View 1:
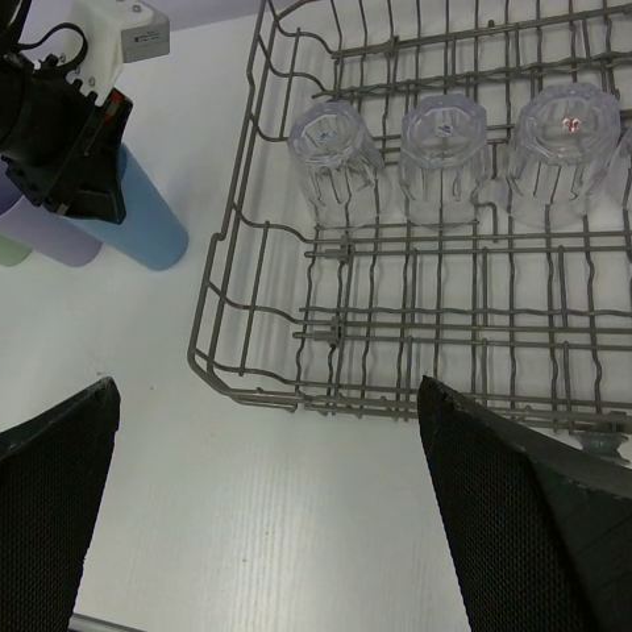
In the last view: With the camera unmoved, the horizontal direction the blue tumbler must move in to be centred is right.
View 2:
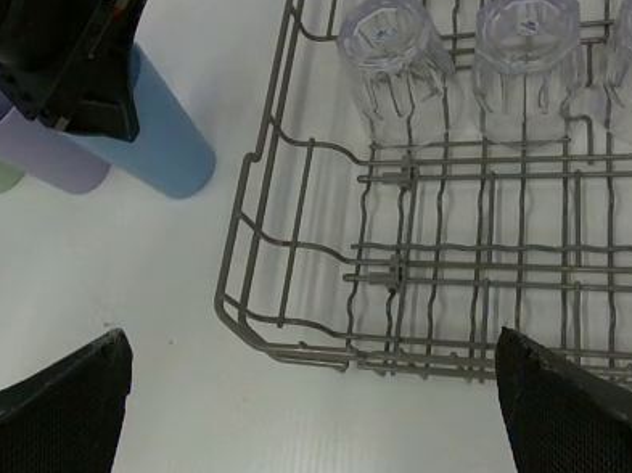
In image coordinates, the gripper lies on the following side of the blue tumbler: right.
